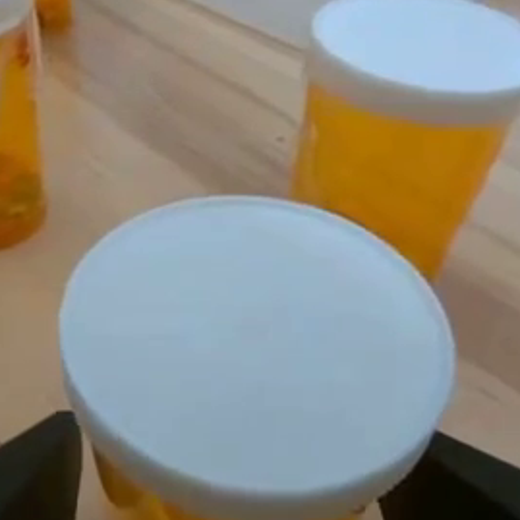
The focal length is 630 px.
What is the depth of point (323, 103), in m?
0.123
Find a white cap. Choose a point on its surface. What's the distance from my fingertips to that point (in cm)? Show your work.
Where the fingertips would meet: at (236, 436), depth ≈ 10.9 cm
White cap: at (260, 346), depth ≈ 6.8 cm
Forward = object depth − fingertip depth = 6.8 − 10.9 = -4.1 cm
Right of the fingertips ≈ -0.1 cm
Down from the fingertips ≈ -1.7 cm
Distance = √(forward² + right² + down²) = √((-4.1)² + (-0.1)² + (-1.7)²) = 4.4 cm
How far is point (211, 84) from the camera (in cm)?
24.1
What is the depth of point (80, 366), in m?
0.066
